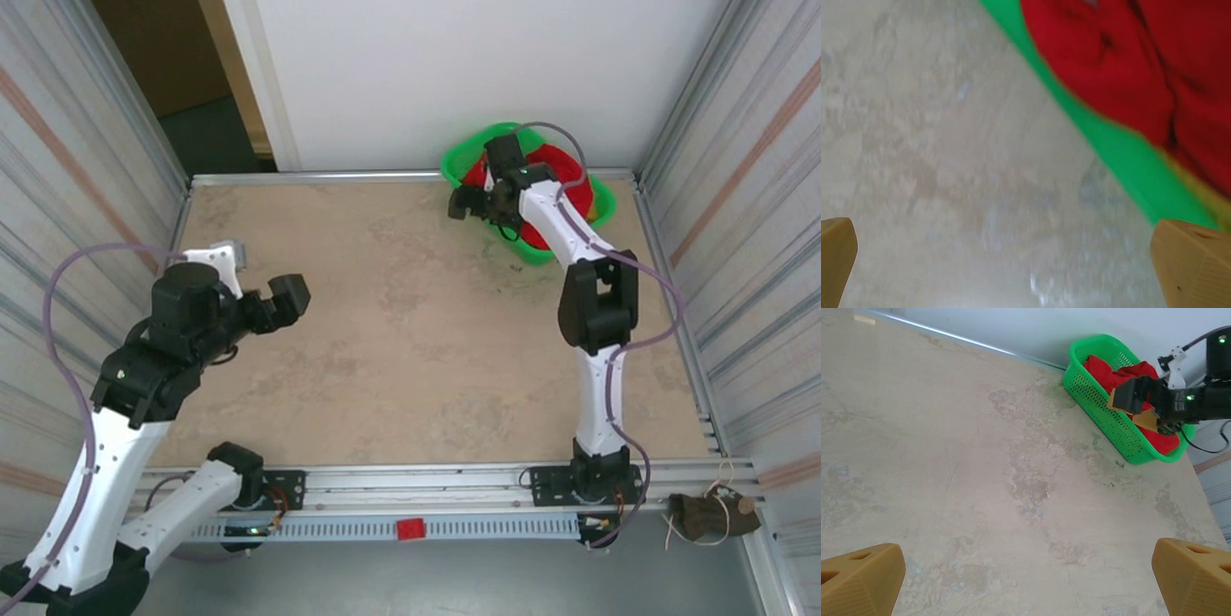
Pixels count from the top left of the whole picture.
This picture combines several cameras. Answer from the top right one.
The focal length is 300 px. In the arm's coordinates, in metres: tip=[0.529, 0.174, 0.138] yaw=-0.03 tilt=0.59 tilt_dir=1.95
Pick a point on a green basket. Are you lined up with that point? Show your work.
Green basket: at (1115, 150)
Going straight down, the gripper lands at: (1047, 185)
Offset right in the image: about 0.037 m
Offset up in the image: about 0.026 m
Image right, in the arm's axes = (cos(yaw), sin(yaw)) = (cos(-0.03), sin(-0.03)) = (1.000, -0.030)
Image up, in the arm's axes = (-sin(yaw), cos(yaw)) = (0.030, 1.000)
Move = offset right * image right + offset up * image up = 0.037 * (1.000, -0.030) + 0.026 * (0.030, 1.000) = (0.038, 0.025) m
New position = tip + move = (0.529, 0.174) + (0.038, 0.025) = (0.567, 0.199) m
Length of the move = sqrt(0.038^2 + 0.025^2) = 0.045 m
Lined up (within 0.02 m)? 0.045 >= 0.02, so no
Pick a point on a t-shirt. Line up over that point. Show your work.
T-shirt: at (1153, 45)
Going straight down, the gripper lands at: (1047, 185)
Offset right in the image: about 0.052 m
Offset up in the image: about 0.067 m
Image right, in the arm's axes = (cos(yaw), sin(yaw)) = (cos(-0.03), sin(-0.03)) = (1.000, -0.030)
Image up, in the arm's axes = (-sin(yaw), cos(yaw)) = (0.030, 1.000)
Move = offset right * image right + offset up * image up = 0.052 * (1.000, -0.030) + 0.067 * (0.030, 1.000) = (0.054, 0.065) m
New position = tip + move = (0.529, 0.174) + (0.054, 0.065) = (0.583, 0.239) m
Length of the move = sqrt(0.054^2 + 0.065^2) = 0.085 m
Lined up before moving (within 0.02 m)? 0.085 >= 0.02, so no
